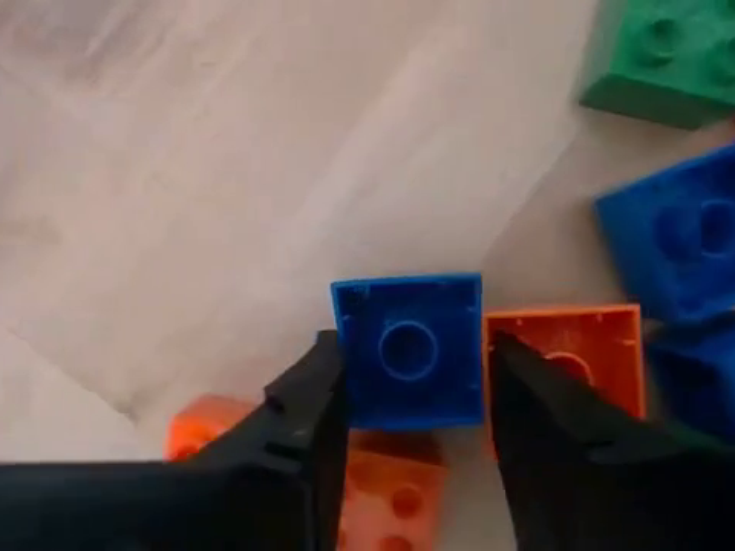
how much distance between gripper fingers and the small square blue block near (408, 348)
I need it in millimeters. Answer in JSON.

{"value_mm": 11}

